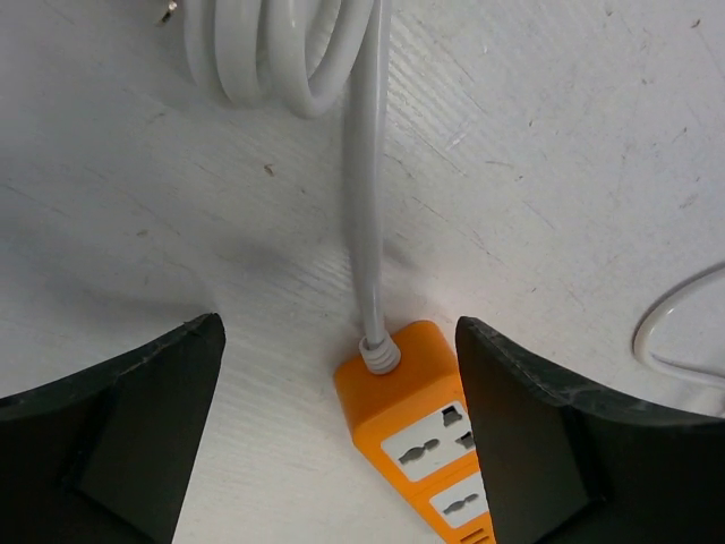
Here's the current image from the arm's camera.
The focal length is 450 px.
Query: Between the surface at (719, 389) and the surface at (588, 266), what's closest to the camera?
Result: the surface at (588, 266)
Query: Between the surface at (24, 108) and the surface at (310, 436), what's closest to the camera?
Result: the surface at (24, 108)
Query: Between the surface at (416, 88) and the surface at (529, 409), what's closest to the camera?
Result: the surface at (529, 409)
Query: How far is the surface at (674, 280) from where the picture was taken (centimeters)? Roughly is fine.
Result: about 21 cm
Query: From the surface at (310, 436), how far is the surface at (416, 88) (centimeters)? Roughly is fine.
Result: about 15 cm
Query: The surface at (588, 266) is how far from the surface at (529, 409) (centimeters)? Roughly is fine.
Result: about 12 cm
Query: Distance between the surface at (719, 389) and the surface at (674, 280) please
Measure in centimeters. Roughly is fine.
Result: about 11 cm
